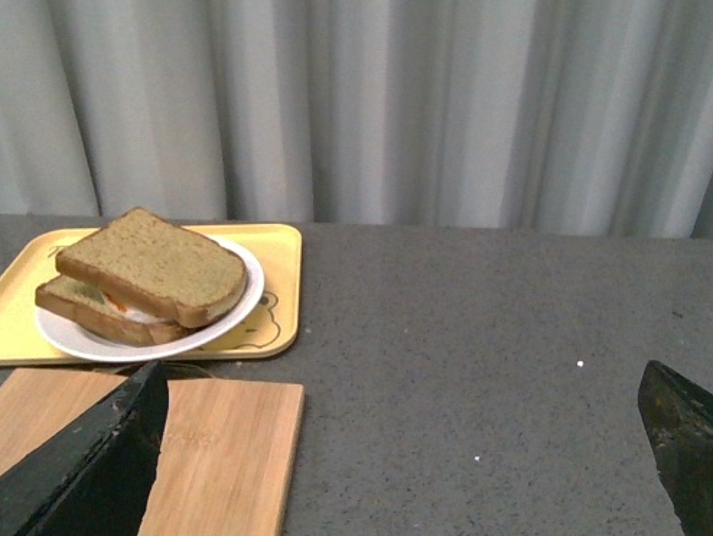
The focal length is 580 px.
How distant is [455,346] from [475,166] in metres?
0.26

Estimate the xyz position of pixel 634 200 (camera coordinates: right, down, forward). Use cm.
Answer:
(34.8, -8.6, 72.3)

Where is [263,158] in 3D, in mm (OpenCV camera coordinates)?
(-114, -134, 695)

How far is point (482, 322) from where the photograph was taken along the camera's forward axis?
558mm

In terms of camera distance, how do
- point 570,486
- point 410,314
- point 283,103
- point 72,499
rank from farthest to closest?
point 283,103 → point 410,314 → point 570,486 → point 72,499

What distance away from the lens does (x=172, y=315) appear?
1.527 feet

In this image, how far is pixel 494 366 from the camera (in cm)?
50.6

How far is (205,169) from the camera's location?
70.1cm

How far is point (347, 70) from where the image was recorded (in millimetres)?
656

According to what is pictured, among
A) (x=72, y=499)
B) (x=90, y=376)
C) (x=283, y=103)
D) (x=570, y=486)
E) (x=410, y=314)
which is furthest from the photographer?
(x=283, y=103)

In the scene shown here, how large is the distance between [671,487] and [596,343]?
1.554 ft

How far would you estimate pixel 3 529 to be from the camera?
6.3cm

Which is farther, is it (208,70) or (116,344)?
(208,70)

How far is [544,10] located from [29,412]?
2.005 ft

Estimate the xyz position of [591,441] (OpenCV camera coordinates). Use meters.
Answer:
(0.176, 0.130, 0.437)

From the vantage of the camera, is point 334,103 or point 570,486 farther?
point 334,103

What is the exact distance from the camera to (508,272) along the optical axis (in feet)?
2.09

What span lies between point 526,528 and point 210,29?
575mm

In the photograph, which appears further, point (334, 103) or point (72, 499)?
point (334, 103)

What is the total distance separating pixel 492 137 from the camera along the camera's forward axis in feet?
2.19

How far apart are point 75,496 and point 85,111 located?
2.303 feet

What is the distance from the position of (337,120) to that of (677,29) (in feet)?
1.27

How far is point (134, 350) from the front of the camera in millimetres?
474
